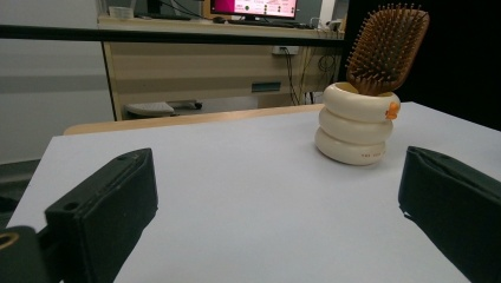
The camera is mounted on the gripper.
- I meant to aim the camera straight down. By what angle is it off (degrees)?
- 64°.
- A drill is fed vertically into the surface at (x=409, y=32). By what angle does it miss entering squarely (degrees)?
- 56°.
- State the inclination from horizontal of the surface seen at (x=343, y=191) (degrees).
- 0°.
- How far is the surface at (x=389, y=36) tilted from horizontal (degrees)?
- 60°.
